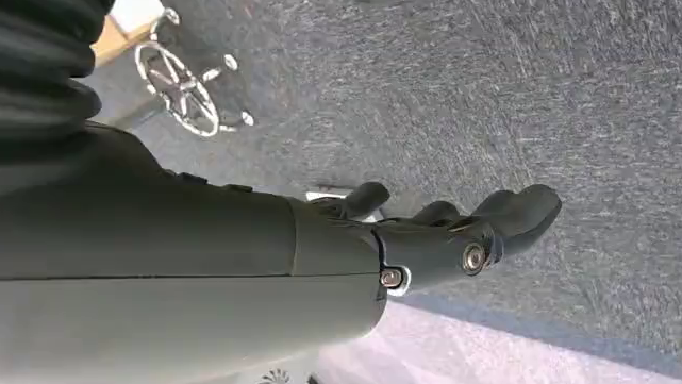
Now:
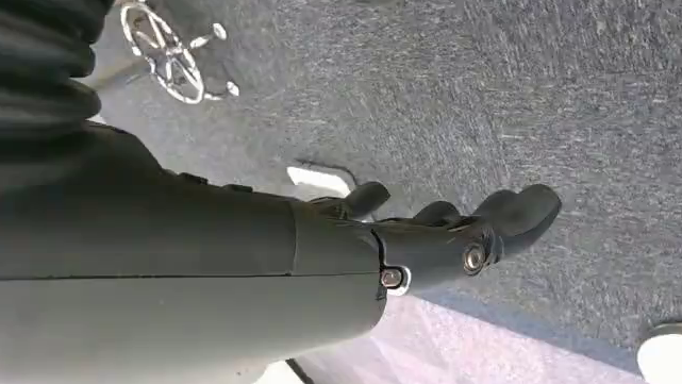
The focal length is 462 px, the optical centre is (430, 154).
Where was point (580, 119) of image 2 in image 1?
[601, 114]
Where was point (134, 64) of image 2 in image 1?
[150, 101]
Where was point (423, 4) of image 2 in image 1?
[431, 13]
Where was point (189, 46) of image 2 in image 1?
[202, 79]
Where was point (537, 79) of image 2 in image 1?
[553, 77]
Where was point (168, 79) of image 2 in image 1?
[184, 114]
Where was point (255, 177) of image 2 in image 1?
hidden
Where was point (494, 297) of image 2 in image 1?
[526, 309]
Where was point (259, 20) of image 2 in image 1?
[268, 47]
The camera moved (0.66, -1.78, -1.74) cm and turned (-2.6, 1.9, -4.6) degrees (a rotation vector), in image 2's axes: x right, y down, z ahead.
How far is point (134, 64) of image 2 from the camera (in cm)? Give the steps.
Same point in image 1: (150, 101)
Lens distortion: small
Without the rotation = (150, 101) rotated by (2.6, -1.9, 4.6) degrees = (133, 55)
Disparity in y = 55 - 64 = -9 px, too small to triangulate
Estimated depth ~ 125.2 cm
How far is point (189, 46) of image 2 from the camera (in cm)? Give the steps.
Same point in image 1: (202, 79)
Lens distortion: small
Without the rotation = (202, 79) rotated by (2.6, -1.9, 4.6) degrees = (188, 37)
Disparity in y = 37 - 46 = -9 px, too small to triangulate
Estimated depth ~ 118.8 cm
